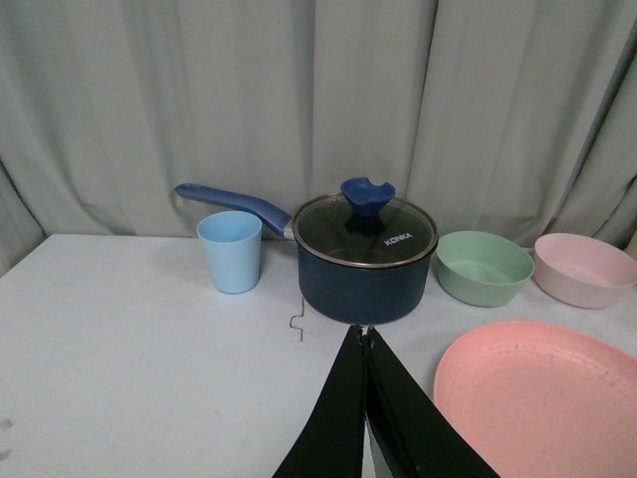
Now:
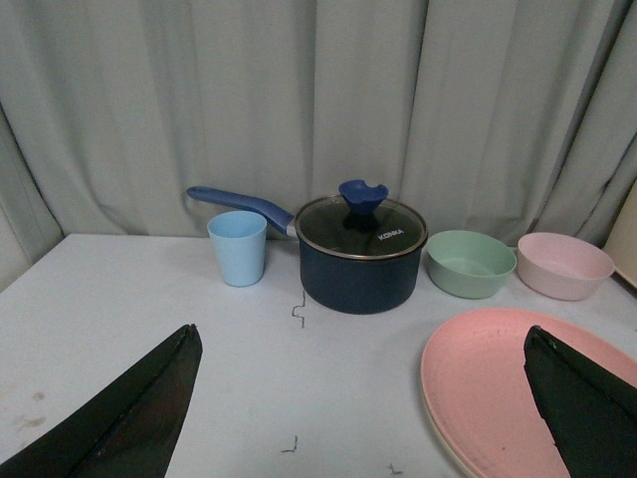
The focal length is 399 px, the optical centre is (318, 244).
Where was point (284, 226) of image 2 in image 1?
[280, 228]
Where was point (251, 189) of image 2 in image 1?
[245, 187]
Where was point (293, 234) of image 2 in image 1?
[290, 237]
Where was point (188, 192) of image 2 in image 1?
[177, 190]
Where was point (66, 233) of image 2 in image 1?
[47, 233]
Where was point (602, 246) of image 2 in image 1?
[625, 247]
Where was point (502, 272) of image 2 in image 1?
[518, 279]
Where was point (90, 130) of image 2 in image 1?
[68, 123]
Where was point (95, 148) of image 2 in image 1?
[74, 143]
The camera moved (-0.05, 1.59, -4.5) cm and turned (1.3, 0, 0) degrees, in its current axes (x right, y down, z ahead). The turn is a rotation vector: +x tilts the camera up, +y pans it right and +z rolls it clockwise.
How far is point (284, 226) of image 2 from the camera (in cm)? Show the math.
Same point in image 1: (280, 228)
Lens distortion: small
With the camera's turn undone = (280, 228) rotated by (-1.3, 0, 0) degrees = (280, 237)
Disparity in y = 237 - 226 = 11 px
Pixels from centre = 237 - 244 = -7 px
Depth = (focal length * move down - pixels from centre * move ahead) / disparity = (399 * 1.59 - (-7) * (-4.5)) / 11 = (634.41 - 31.5) / 11 = 602.91 / 11 = 54.8 cm
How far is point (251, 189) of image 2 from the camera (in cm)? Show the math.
Same point in image 1: (245, 187)
Lens distortion: small
With the camera's turn undone = (245, 187) rotated by (-1.3, 0, 0) degrees = (245, 196)
Disparity in y = 196 - 189 = 7 px, too small to triangulate
Depth ≈ 58.7 cm
